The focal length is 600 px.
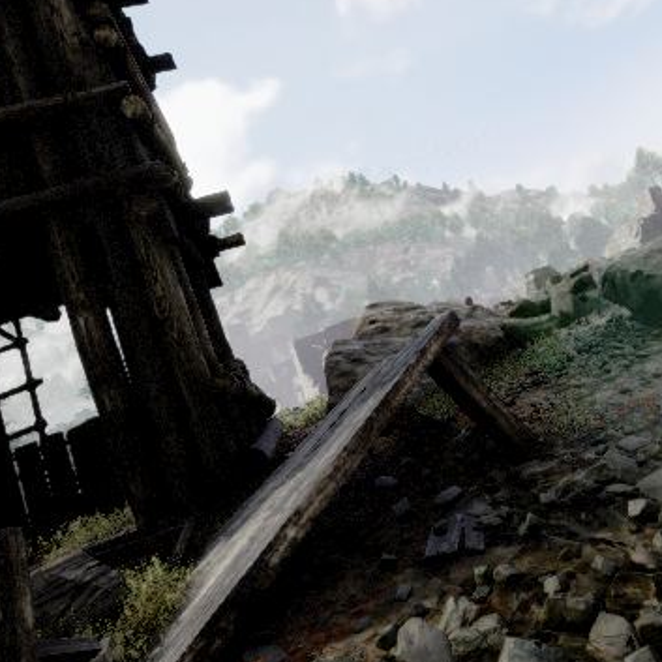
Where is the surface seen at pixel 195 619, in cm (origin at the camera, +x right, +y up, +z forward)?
(-46, -101, 250)

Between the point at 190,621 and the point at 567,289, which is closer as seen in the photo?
the point at 190,621

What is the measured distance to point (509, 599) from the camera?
2.14 meters

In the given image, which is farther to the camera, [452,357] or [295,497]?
[452,357]

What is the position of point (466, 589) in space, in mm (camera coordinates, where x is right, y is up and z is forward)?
(505, -908, 2298)

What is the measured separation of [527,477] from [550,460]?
0.34m

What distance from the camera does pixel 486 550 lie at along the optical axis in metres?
2.54

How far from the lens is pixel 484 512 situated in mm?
2821

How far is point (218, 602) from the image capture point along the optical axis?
7.95ft

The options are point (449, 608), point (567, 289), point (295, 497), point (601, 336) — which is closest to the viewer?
point (449, 608)

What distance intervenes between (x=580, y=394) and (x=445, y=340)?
152cm

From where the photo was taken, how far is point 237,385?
5590 millimetres

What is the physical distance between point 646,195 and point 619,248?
5.39 meters

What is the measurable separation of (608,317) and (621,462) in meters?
5.29

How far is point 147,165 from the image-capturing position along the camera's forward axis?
5.60m

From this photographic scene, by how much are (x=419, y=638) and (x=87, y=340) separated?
4.31m

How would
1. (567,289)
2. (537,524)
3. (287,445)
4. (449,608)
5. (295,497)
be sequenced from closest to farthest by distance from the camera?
(449,608), (537,524), (295,497), (287,445), (567,289)

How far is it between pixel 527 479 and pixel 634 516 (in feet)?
2.10

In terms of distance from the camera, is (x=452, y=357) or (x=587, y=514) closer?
(x=587, y=514)

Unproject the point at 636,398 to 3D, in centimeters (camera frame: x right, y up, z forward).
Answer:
(180, -39, 340)

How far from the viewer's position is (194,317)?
20.0ft

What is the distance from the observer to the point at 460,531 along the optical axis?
272cm

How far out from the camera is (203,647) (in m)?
2.32
